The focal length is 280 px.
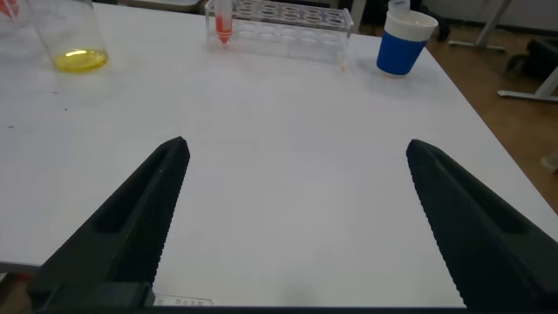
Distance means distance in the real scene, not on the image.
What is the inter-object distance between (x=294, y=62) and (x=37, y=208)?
0.413 meters

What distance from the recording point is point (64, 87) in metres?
0.387

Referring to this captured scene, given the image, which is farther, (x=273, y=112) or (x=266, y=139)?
(x=273, y=112)

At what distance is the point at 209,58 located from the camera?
1.586ft

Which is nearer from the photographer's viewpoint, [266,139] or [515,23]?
[266,139]

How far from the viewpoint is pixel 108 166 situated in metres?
0.294

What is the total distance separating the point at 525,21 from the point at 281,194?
4.377 metres

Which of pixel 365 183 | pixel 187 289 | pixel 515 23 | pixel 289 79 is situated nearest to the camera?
pixel 187 289

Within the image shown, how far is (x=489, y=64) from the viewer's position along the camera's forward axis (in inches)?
96.48

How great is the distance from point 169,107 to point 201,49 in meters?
0.185

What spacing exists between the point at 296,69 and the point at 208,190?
0.957 ft

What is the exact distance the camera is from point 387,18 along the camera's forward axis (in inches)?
17.65

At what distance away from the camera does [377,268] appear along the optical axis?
24.1 centimetres

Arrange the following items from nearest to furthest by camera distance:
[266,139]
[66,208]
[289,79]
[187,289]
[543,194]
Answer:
[187,289] → [66,208] → [266,139] → [289,79] → [543,194]

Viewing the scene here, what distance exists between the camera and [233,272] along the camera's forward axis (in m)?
0.227

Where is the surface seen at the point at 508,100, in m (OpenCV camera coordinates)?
(1.675, -0.427, 2.022)

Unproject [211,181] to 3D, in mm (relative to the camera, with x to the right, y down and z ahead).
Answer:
(-67, 23, 292)

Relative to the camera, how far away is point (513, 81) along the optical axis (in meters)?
2.263

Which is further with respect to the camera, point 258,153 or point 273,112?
point 273,112

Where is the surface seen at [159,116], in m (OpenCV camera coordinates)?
(-0.150, -0.056, 0.362)

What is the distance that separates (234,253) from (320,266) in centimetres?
7.3

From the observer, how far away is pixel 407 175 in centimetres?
32.3

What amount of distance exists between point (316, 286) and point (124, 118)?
0.298 m
